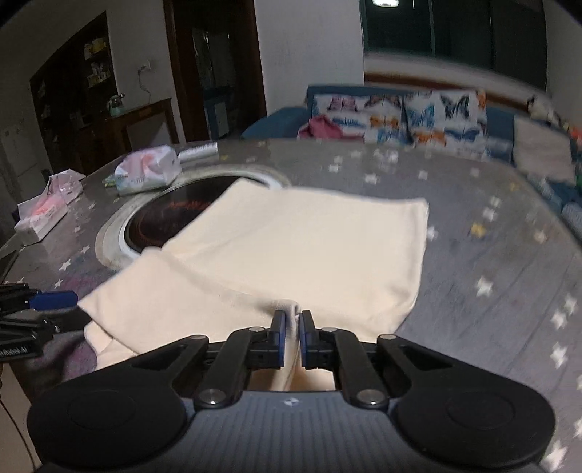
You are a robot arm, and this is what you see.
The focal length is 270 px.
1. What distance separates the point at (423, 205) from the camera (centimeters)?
30.0 centimeters
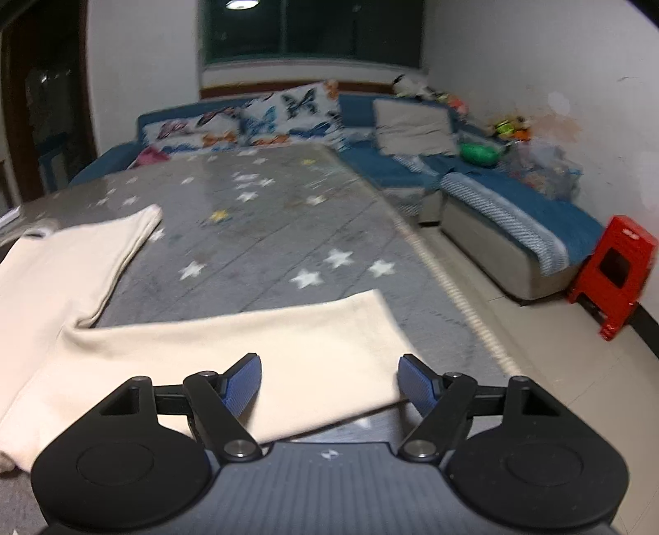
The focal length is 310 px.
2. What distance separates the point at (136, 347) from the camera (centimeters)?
16.4 centimeters
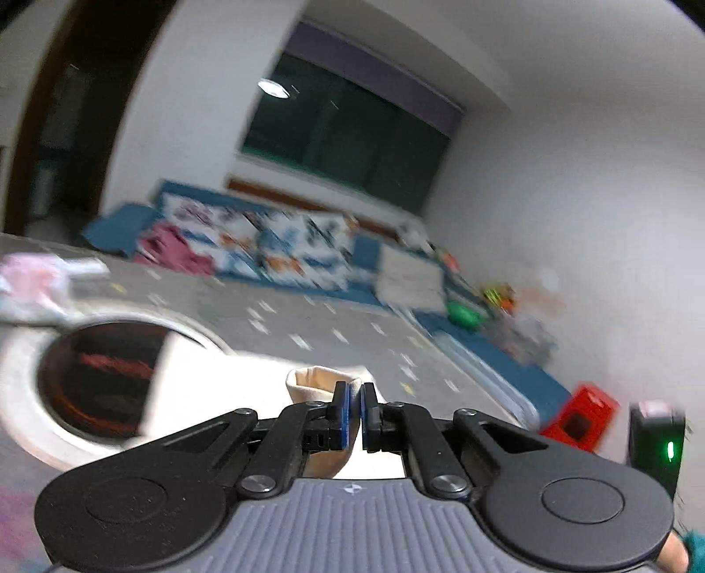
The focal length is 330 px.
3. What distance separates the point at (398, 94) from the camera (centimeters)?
263.0 centimeters
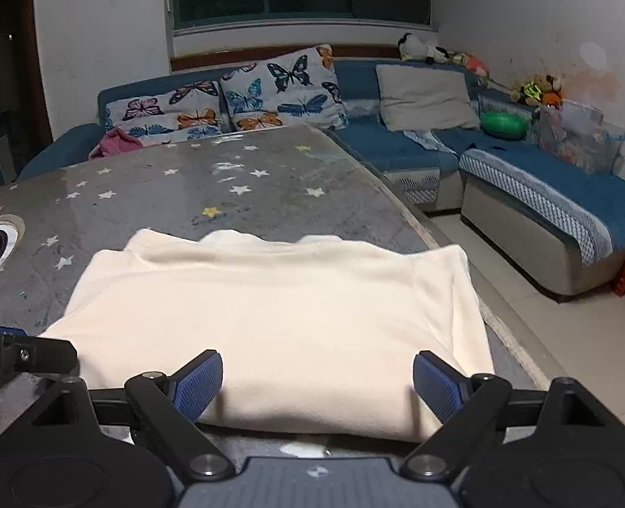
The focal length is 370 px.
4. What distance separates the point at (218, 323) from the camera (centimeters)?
20.6 centimeters
